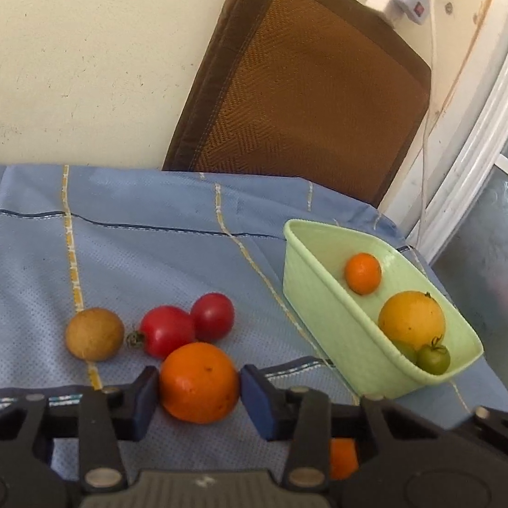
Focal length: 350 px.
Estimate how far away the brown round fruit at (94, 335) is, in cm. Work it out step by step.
Physical span ~ 2.7 cm
Edge pixels: (94, 307), (94, 362)
Apparent span = 362 - 307 = 55 px
Distance from the camera = focal length * physical span / apparent span = 350 * 2.7 / 55 = 17.2 cm
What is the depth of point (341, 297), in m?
0.203
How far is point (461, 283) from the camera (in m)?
0.462
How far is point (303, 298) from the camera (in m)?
0.251
